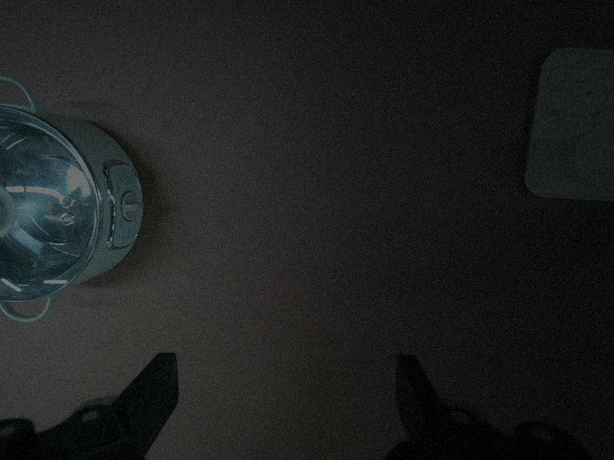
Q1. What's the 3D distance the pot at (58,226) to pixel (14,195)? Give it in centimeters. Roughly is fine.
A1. About 7 cm

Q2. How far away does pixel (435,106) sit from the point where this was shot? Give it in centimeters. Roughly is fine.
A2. About 57 cm

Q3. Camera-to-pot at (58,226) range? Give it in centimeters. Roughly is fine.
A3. About 55 cm

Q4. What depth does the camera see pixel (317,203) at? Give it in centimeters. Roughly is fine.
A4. About 59 cm

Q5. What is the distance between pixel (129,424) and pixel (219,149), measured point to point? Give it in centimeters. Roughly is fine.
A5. About 51 cm

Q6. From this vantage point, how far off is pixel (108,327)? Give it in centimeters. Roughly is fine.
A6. About 62 cm

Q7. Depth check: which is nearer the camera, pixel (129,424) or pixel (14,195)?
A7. Pixel (129,424)

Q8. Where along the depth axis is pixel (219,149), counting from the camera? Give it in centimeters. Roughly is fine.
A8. About 58 cm

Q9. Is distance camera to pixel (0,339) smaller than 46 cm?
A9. No

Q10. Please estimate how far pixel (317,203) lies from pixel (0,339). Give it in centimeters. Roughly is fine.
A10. About 58 cm

